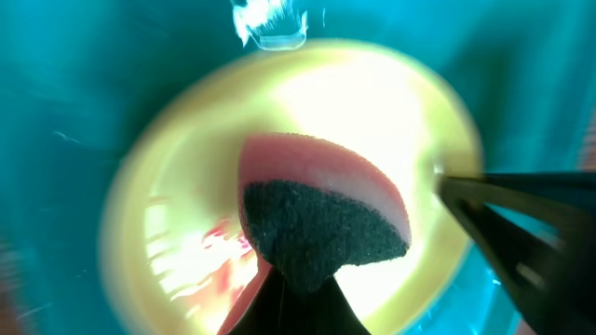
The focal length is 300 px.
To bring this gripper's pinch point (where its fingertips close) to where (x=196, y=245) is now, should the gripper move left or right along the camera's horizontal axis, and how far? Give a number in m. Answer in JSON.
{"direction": "left", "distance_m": 0.051}

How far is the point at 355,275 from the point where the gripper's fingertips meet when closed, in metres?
0.10

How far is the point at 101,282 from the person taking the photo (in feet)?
0.48

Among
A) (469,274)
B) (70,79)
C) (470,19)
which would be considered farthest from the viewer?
(469,274)

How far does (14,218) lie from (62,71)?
6.3 centimetres

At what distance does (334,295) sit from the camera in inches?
2.73

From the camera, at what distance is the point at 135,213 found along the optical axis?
139 millimetres

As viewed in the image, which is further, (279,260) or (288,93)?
(288,93)

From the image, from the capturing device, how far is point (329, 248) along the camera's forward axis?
3.25 inches

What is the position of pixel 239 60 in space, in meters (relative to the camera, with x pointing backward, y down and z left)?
(-0.127, -0.046, 0.025)

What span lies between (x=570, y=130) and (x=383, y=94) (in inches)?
5.39

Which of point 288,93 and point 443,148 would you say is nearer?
point 288,93

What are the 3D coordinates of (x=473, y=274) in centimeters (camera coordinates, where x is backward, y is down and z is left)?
(-22.2, 7.9, -12.8)

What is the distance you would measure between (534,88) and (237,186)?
0.578ft

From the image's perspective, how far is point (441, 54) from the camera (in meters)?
0.15

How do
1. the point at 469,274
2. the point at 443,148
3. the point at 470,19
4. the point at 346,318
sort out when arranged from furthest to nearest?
1. the point at 469,274
2. the point at 443,148
3. the point at 470,19
4. the point at 346,318

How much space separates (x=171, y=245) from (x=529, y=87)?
21.3cm

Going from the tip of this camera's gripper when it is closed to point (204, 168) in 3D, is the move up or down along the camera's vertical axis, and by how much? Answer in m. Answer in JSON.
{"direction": "up", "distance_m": 0.033}

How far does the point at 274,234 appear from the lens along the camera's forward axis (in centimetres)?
8.2

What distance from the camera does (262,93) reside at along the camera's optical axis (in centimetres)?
13.5

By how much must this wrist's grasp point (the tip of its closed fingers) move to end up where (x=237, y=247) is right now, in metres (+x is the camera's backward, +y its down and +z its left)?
(-0.063, 0.008, 0.032)

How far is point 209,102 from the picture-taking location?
0.13 metres

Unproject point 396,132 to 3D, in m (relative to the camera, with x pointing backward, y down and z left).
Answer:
(-0.159, -0.019, -0.051)

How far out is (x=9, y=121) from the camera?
11.2 cm

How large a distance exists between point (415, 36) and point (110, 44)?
132 mm

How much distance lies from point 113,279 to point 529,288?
191 mm

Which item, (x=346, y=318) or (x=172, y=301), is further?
(x=172, y=301)
